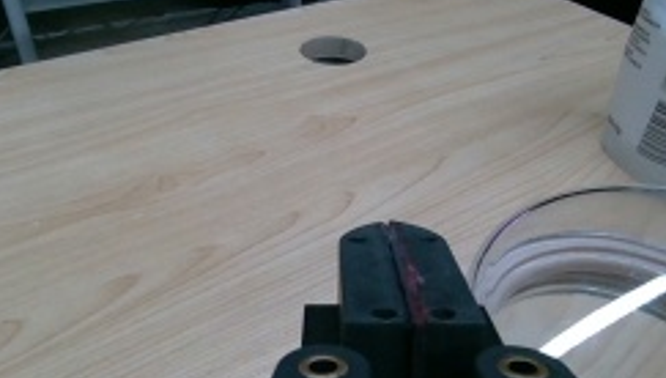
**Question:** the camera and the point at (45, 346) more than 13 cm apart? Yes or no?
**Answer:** yes

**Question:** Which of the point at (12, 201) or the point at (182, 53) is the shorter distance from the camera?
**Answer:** the point at (12, 201)

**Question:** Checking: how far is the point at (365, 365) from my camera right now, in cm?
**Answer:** 7.1 cm

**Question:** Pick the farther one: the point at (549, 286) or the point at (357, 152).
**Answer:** the point at (357, 152)

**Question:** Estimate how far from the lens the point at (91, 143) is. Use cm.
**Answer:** 34.3 cm

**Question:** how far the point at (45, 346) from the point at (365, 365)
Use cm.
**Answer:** 20.1 cm

